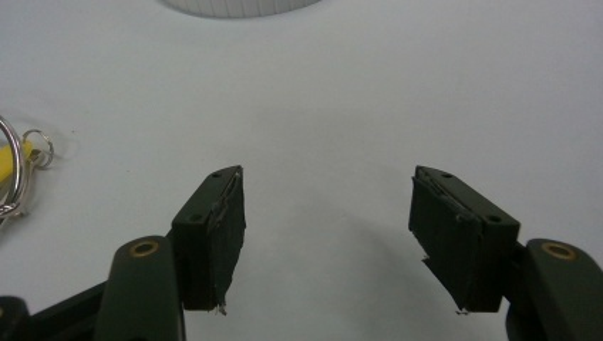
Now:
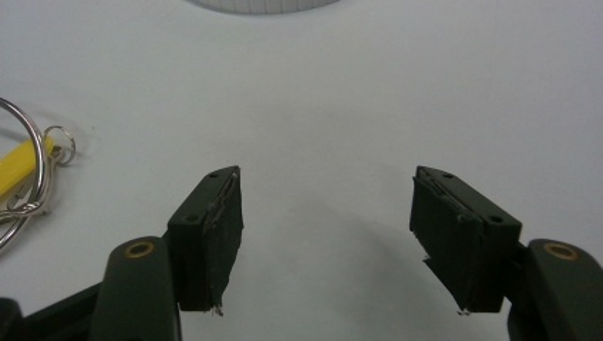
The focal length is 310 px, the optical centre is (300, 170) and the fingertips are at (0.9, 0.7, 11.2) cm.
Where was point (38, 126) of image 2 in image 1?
[17, 130]
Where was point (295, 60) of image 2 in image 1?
[275, 62]
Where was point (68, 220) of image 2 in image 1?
[47, 222]
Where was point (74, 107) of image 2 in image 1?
[53, 111]
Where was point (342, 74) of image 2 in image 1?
[324, 74]
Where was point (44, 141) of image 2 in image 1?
[23, 145]
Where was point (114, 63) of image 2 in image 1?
[94, 68]
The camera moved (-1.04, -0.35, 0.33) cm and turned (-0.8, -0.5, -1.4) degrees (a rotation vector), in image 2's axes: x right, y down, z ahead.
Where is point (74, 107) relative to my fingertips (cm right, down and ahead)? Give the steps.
In image 1: (53, 111)
Lens distortion: small
Without the rotation = (53, 111) rotated by (0.8, 0.5, 1.4) degrees = (58, 101)
Disparity in x = 58 - 74 = -16 px
Pixels from centre = 58 - 300 = -242 px
Depth = (focal length × move right - pixels from centre × move ahead) / disparity = (310 × (-1.04) - (-242) × 0.33) / (-16) = (-322.4 - (-79.86)) / (-16) = -242.54 / (-16) = 15.2 cm
Right of the camera = (x - centre x) × depth / focal length = (74 - 300) × 15.2 / 310 = -11.1 cm
Down from the camera = (y - centre y) × depth / focal length = (107 - 170) × 15.2 / 310 = -3.1 cm
From the fingertips = (right, down, depth) - fingertips = (-11.1, -3.1, 15.2) - (0.9, 0.7, 11.2) = (-12.0, -3.8, 4.0) cm
Would closing now pinch that exact spot? no
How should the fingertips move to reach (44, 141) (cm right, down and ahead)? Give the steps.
In image 1: (23, 145)
Lens distortion: small
Without the rotation = (23, 145) rotated by (0.8, 0.5, 1.4) degrees = (28, 134)
Disparity in x = 28 - 44 = -16 px
Pixels from centre = 28 - 300 = -272 px
Depth = (focal length × move right - pixels from centre × move ahead) / disparity = (310 × (-1.04) - (-272) × 0.33) / (-16) = (-322.4 - (-89.76)) / (-16) = -232.64 / (-16) = 14.5 cm
Right of the camera = (x - centre x) × depth / focal length = (44 - 300) × 14.5 / 310 = -12.0 cm
Down from the camera = (y - centre y) × depth / focal length = (141 - 170) × 14.5 / 310 = -1.4 cm
From the fingertips = (right, down, depth) - fingertips = (-12.0, -1.4, 14.5) - (0.9, 0.7, 11.2) = (-12.9, -2.1, 3.3) cm
Would closing now pinch that exact spot? no
